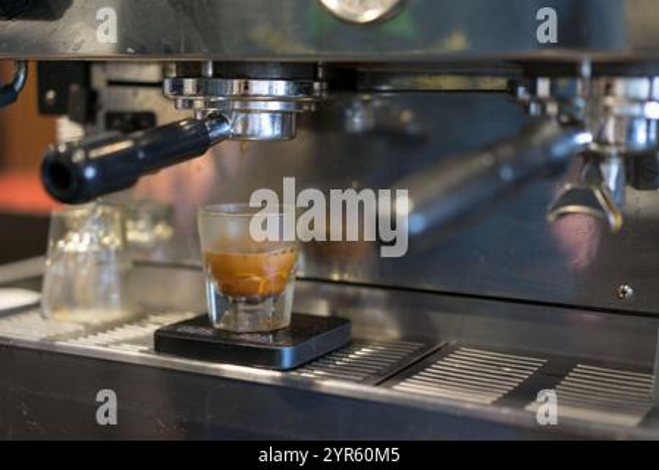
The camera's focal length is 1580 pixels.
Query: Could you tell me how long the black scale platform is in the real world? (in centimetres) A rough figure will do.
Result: 13 centimeters
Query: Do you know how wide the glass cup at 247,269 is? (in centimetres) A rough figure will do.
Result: 6 centimeters
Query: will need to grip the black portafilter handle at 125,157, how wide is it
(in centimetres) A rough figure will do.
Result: 3 centimeters
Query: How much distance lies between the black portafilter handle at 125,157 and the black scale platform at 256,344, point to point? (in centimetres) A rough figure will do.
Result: 20 centimeters
